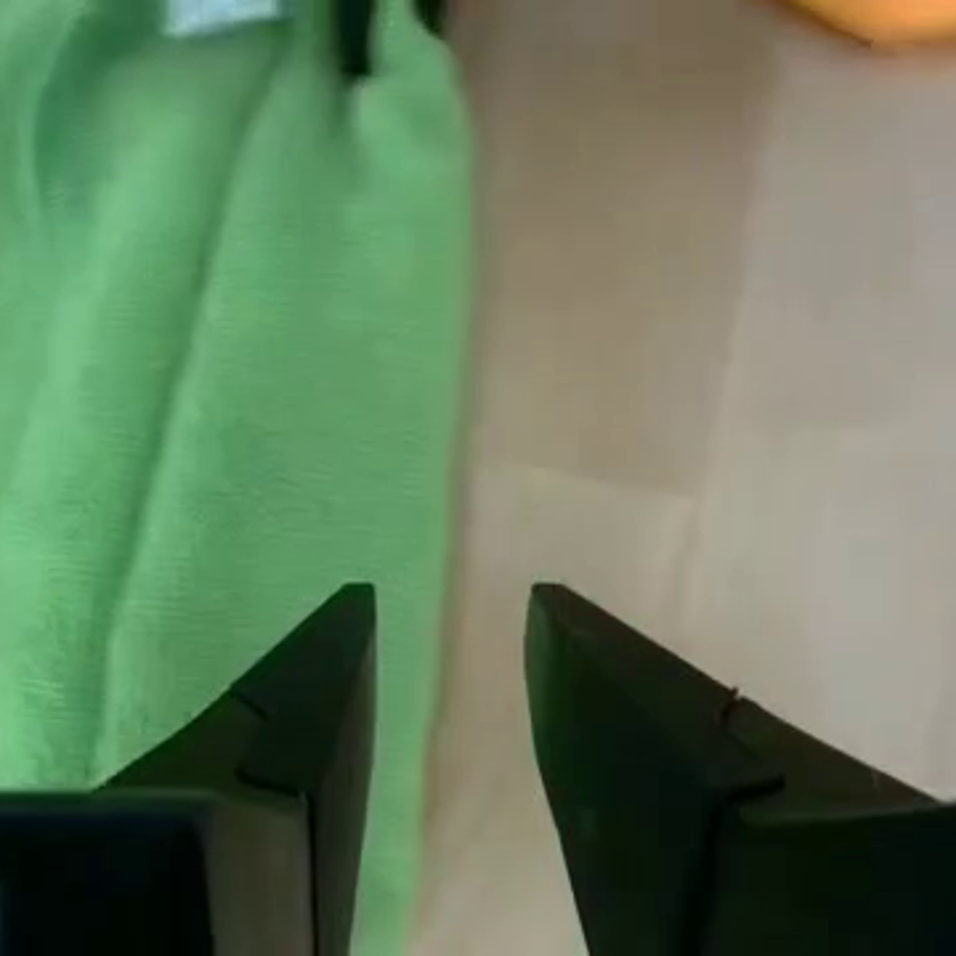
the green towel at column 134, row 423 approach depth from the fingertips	5.8 cm
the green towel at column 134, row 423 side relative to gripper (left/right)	left
